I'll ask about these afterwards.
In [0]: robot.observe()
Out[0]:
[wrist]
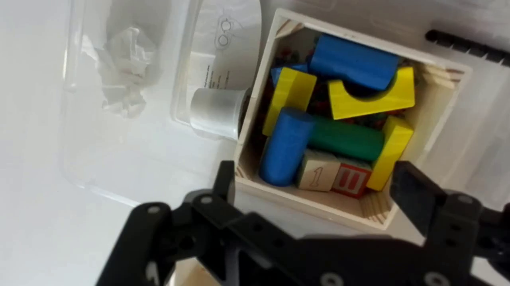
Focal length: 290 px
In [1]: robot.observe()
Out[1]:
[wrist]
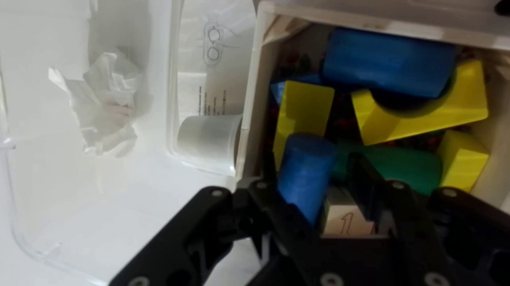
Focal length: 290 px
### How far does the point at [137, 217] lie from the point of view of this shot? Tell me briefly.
11.4 inches.

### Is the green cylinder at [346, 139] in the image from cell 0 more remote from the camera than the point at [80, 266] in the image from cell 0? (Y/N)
N

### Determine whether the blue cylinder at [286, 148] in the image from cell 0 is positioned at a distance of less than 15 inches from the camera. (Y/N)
Y

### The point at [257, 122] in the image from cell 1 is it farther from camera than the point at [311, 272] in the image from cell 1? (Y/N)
Y

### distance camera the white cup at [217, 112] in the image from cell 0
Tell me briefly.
Around 9.5 inches.

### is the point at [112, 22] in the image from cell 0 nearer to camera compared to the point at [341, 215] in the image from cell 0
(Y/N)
N

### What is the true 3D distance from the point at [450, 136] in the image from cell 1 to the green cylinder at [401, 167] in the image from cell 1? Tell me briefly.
Close to 1.3 inches.

